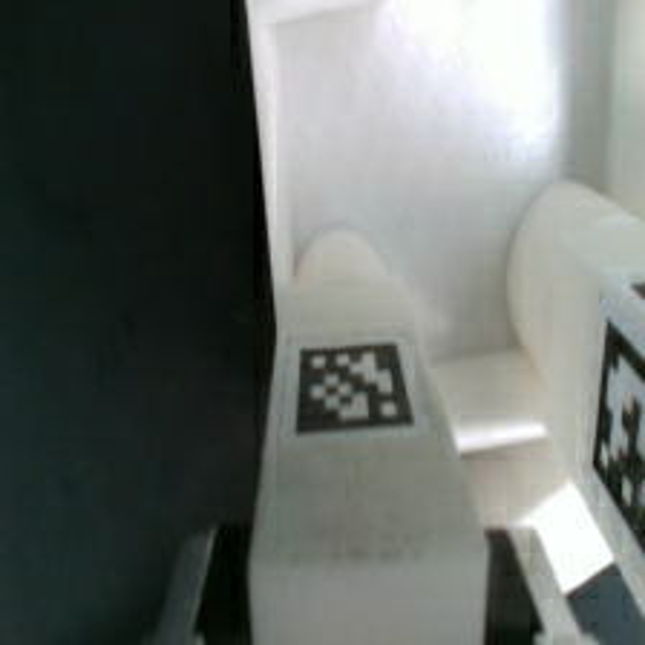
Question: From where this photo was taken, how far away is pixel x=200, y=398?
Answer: 152 mm.

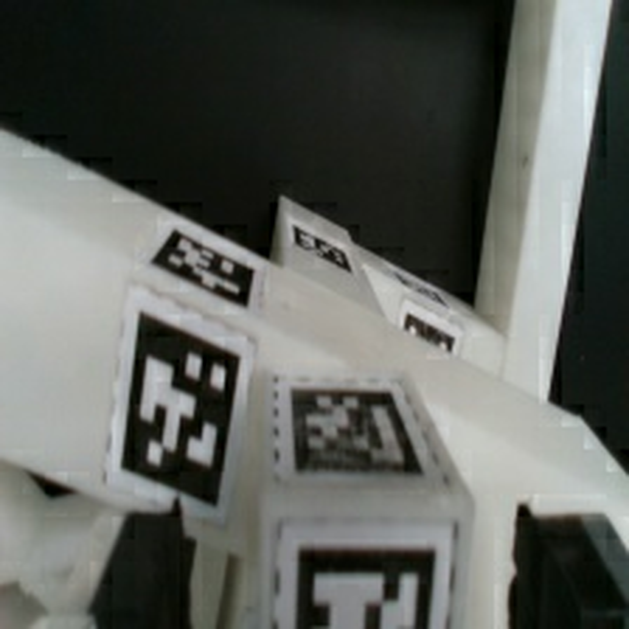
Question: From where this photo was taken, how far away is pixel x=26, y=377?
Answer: 82 mm.

